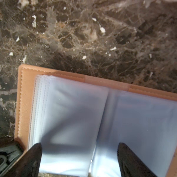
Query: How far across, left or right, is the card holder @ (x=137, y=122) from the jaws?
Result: Right: 2.0 in
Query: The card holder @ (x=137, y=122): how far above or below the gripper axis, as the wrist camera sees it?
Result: Up: 1.1 in
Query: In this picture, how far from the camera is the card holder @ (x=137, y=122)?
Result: 3.3 in
